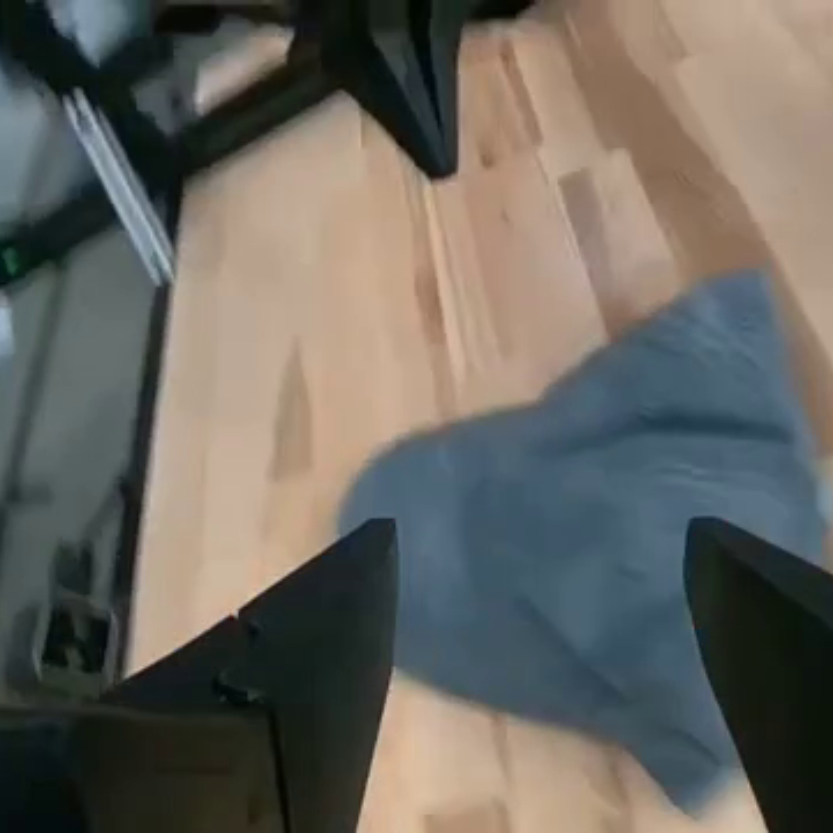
fingertips → the cap at (586, 544) (inches): 6.3
